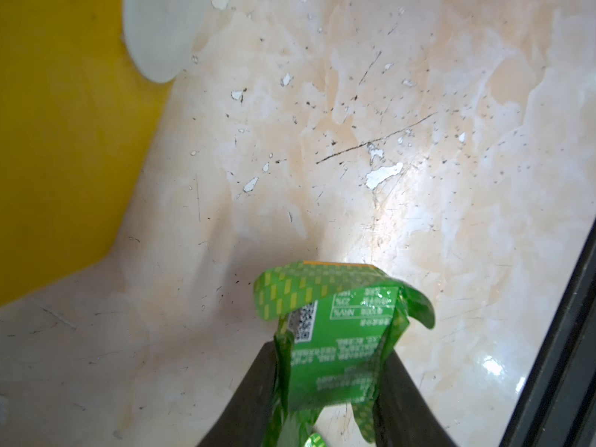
the surface at (163, 146) depth ... 120 mm
distance camera to the surface at (171, 317) ... 129 mm
the surface at (584, 154) range from camera ... 131 mm
the surface at (218, 15) camera distance ... 114 mm
the surface at (551, 306) distance from viewpoint ... 139 mm
the surface at (268, 140) z distance from camera ... 122 mm
estimated 3D distance, the surface at (163, 146) to the surface at (551, 306) ... 231 mm
the surface at (187, 325) observed depth ... 130 mm
